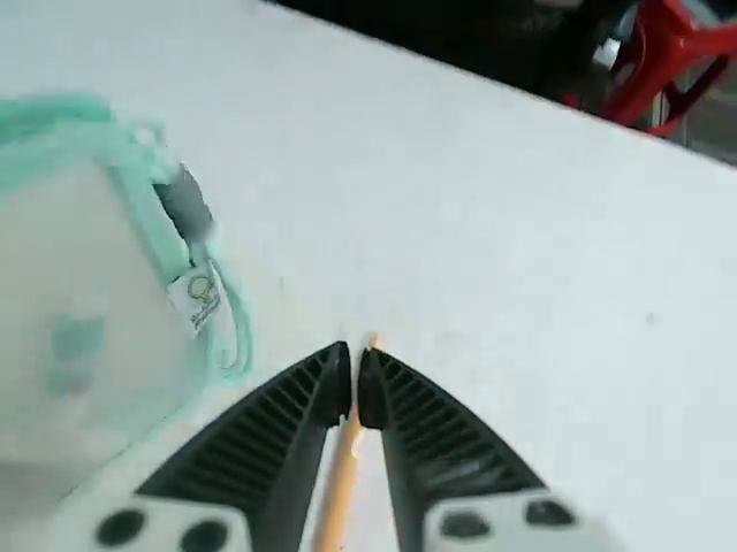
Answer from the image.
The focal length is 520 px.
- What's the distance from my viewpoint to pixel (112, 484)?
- Around 282 mm
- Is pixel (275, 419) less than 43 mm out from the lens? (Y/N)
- N
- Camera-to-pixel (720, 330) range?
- Around 395 mm
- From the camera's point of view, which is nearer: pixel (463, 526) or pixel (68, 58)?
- Pixel (463, 526)
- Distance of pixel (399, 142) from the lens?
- Around 401 mm
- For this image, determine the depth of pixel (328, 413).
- Around 118 mm
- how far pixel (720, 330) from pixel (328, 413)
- Around 386 mm
